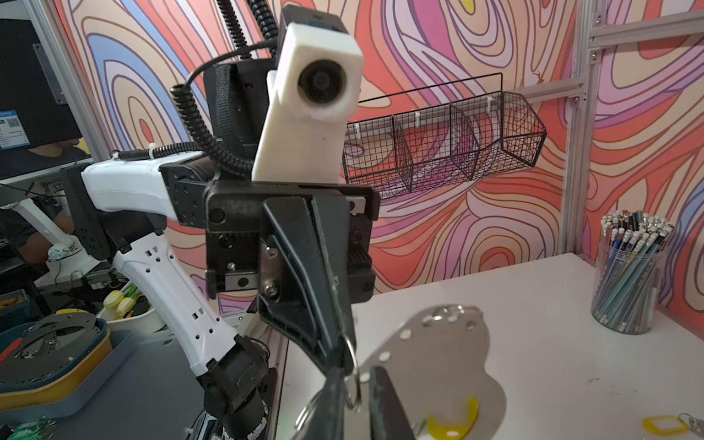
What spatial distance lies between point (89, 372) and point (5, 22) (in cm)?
66.9

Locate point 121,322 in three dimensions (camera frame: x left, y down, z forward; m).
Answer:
(0.541, 0.224, 0.731)

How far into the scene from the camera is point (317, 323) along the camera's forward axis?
12.0cm

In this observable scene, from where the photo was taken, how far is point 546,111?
0.69 meters

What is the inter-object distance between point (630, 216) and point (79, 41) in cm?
104.2

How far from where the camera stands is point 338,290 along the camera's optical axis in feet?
0.41

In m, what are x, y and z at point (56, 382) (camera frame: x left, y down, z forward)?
(0.542, 0.280, 0.572)

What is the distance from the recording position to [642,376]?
471 millimetres

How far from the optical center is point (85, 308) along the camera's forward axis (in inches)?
42.64

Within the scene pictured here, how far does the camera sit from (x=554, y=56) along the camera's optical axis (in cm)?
65.0

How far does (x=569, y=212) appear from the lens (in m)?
0.76

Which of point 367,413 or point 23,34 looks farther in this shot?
point 23,34

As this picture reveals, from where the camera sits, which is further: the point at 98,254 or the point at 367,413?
the point at 98,254

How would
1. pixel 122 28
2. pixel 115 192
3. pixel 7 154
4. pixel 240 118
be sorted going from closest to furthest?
1. pixel 240 118
2. pixel 115 192
3. pixel 122 28
4. pixel 7 154

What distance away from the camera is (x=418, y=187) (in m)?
0.72

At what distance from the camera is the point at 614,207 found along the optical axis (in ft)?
2.20

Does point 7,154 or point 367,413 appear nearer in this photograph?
point 367,413

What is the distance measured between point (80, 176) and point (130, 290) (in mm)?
572

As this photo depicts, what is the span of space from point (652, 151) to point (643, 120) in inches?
2.26

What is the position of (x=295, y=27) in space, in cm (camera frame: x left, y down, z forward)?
(2.4, -7.6, 12.7)

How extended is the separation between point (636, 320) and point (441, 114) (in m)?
0.49

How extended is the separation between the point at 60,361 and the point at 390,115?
31.53 inches

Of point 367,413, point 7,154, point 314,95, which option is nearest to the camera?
point 367,413
